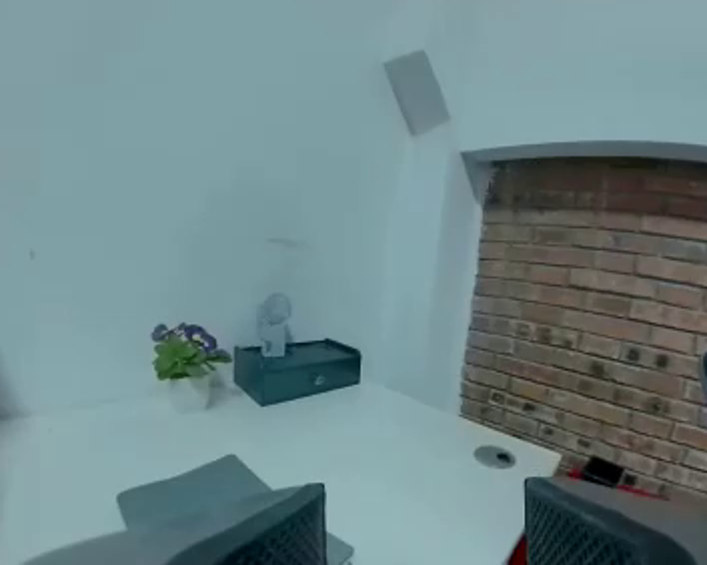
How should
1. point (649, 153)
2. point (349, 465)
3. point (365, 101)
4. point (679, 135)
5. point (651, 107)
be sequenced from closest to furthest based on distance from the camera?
point (349, 465)
point (679, 135)
point (651, 107)
point (649, 153)
point (365, 101)

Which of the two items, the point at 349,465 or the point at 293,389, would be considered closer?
the point at 349,465

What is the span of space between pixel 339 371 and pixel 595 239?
2.419 feet

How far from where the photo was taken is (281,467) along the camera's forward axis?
348 mm

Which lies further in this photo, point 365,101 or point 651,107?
point 365,101

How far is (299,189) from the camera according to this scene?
0.695 m

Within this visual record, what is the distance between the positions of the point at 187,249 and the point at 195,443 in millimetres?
338

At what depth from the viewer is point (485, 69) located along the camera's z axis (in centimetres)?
76.6

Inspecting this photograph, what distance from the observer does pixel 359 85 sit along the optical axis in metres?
0.762

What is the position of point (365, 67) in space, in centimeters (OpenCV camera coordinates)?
(0.9, -58.3, 76.5)

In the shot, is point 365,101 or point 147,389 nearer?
point 147,389

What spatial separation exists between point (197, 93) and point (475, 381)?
1.022 m

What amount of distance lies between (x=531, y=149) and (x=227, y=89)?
0.712m

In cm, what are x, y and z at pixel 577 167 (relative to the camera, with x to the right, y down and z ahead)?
(60.3, -35.4, 69.5)

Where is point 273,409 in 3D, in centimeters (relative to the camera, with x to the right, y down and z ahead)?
(-15.0, 22.0, 51.5)

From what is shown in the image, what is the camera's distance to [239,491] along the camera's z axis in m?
0.280

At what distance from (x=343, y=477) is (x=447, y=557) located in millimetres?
165

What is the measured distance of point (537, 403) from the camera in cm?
71.5

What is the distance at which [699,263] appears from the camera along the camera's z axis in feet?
1.430

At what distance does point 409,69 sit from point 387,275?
22.98 inches

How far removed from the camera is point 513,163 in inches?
33.38

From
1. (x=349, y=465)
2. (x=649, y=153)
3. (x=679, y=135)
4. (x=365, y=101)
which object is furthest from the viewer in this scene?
(x=365, y=101)

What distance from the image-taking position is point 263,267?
659 millimetres
